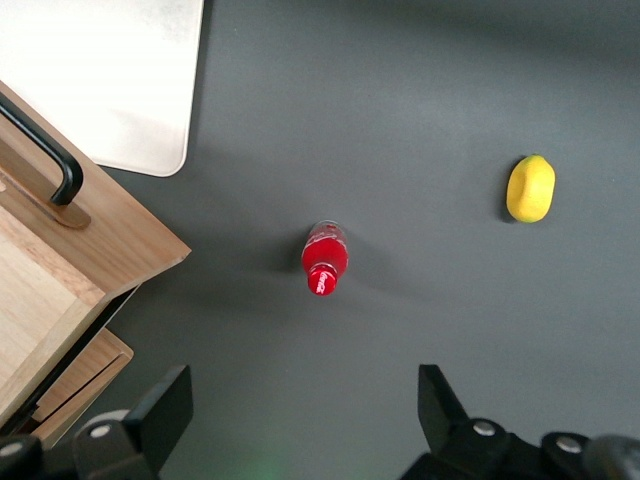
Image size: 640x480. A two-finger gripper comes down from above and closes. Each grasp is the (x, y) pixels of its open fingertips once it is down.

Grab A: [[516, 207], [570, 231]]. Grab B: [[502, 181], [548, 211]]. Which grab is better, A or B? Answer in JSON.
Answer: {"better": "B", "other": "finger_hits_object"}

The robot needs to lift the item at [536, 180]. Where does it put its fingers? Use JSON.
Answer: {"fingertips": [[498, 182], [554, 205]]}

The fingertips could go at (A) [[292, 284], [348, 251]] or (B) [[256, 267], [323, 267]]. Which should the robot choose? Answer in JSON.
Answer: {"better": "A", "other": "finger_hits_object"}

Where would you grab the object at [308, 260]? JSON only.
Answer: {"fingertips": [[296, 264], [352, 266]]}

